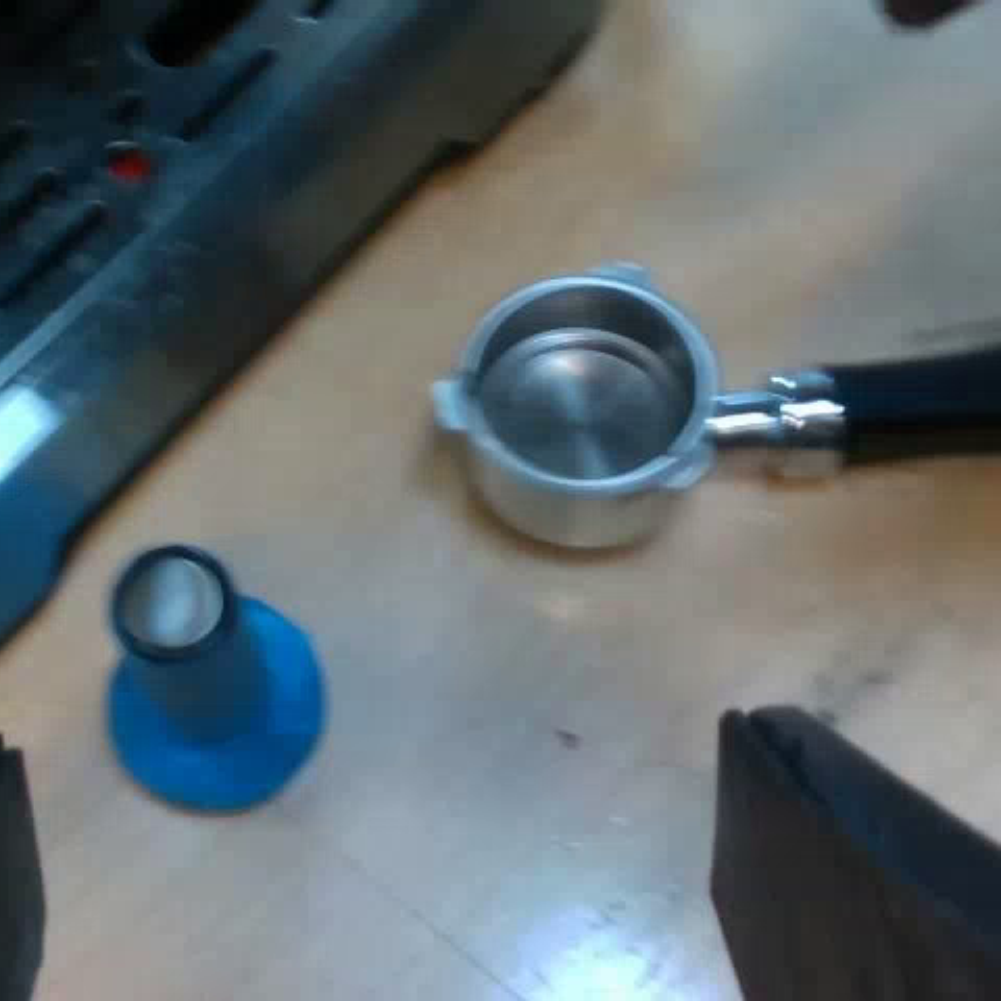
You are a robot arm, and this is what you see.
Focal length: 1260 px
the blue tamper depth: 0.256 m
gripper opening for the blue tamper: 0.047 m
